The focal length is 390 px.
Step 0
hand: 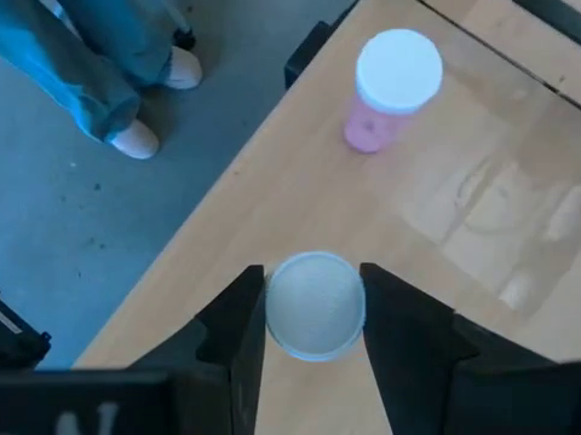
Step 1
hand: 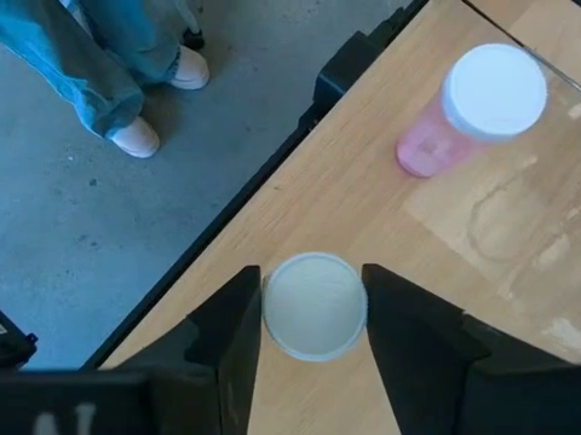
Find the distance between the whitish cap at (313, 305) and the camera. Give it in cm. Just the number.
9.0

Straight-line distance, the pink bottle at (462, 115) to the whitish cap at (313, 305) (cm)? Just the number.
6.2

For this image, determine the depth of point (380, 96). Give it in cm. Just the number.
16.6

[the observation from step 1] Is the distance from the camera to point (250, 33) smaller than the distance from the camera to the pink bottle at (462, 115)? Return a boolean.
false

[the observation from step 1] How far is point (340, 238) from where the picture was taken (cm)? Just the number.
15.8

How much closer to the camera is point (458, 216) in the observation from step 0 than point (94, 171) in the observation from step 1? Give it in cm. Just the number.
92.3

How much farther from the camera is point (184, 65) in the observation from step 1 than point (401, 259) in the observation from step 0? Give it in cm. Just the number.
87.9

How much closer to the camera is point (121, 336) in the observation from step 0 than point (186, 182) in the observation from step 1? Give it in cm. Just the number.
91.1

